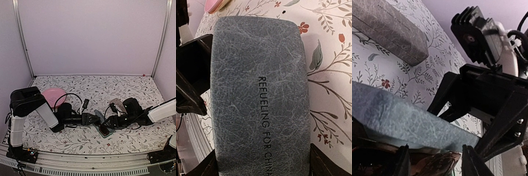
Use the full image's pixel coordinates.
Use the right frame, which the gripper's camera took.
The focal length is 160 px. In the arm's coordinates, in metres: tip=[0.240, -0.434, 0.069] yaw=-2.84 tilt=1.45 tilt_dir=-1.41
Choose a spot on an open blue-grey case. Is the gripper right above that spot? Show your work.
Open blue-grey case: at (400, 121)
Going straight down, the gripper lands at: (436, 152)
Error right in the picture ≈ -0.044 m
Error up in the picture ≈ -0.008 m, ignoring height (the point only appears above the landing spot because of the viewpoint)
Picture right, in the arm's axes = (cos(yaw), sin(yaw)) = (cos(-2.84), sin(-2.84)) = (-0.955, -0.297)
Picture up, in the arm's axes = (-sin(yaw), cos(yaw)) = (0.297, -0.955)
Move = error right × picture right + error up × picture up = -0.044 × (-0.955, -0.297) + (-0.008) × (0.297, -0.955) = (0.040, 0.021) m
Target = tip + move = (0.240, -0.434) + (0.040, 0.021) = (0.280, -0.413) m
Distance to move = √(0.040² + 0.021²) = 0.045 m
Lined up (within 0.02 m)? 0.045 ≥ 0.02, so no
